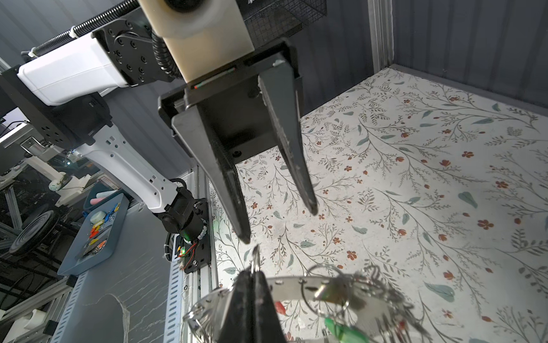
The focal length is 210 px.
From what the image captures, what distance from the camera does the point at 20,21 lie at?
437 millimetres

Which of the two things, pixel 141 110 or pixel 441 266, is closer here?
pixel 441 266

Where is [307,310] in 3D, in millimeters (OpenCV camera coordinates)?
(53, 217, 374)

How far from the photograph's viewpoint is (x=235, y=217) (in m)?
0.108

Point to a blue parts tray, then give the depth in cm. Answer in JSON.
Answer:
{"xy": [98, 226], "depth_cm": 77.6}

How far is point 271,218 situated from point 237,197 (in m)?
0.409

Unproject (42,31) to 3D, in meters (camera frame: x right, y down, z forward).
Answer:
(-0.584, -0.331, 0.460)

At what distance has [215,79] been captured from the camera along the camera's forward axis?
0.136 m

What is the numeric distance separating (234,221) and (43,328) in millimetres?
829

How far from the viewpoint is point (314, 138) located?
25.60 inches

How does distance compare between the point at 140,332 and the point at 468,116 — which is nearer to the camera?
the point at 140,332

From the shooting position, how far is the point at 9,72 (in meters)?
0.250

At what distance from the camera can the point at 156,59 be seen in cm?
19.2

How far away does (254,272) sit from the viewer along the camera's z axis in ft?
0.302

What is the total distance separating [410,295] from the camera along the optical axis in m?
0.343

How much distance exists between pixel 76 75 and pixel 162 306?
0.462m

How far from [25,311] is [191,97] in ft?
3.251

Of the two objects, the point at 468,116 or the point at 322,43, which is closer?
the point at 468,116
